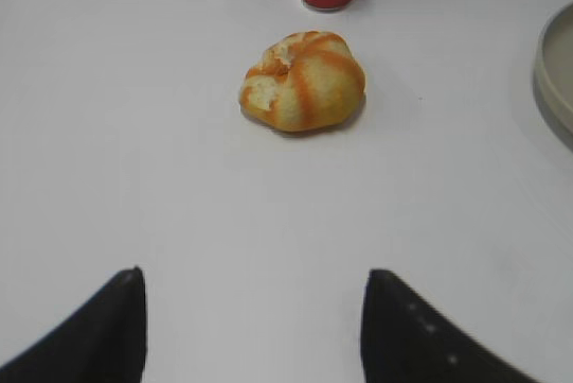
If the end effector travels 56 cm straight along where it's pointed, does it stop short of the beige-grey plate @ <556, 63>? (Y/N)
N
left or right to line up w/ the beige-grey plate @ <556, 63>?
right
